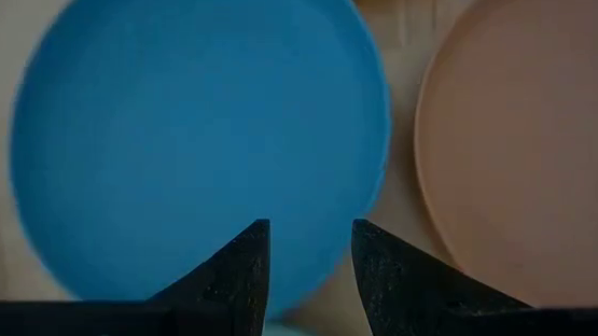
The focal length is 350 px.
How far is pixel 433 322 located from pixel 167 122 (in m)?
0.174

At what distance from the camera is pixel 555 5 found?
17.6 cm

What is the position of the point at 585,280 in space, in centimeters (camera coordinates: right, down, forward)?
(12.5, 4.9, 15.5)

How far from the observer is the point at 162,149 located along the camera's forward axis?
19.3 cm

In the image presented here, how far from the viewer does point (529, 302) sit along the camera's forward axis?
15.6cm

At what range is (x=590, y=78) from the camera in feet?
0.553

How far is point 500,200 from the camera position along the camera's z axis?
0.542ft

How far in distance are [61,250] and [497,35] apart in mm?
248

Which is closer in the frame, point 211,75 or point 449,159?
point 449,159

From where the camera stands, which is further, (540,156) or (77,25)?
(77,25)

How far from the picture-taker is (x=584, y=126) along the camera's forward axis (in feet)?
0.543

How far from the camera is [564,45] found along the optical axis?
17.3 cm

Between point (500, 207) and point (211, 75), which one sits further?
point (211, 75)

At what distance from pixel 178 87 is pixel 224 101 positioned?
0.030 metres

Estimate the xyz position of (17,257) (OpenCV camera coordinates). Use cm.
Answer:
(-16.7, 5.3, 19.6)

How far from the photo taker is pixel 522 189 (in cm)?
16.5

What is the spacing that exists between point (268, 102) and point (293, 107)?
0.047 ft

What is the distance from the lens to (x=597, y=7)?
0.569 feet

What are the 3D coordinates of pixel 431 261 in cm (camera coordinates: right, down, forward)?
(2.9, 2.1, 7.7)

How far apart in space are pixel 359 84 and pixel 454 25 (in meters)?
0.051

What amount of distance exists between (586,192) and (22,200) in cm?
27.7
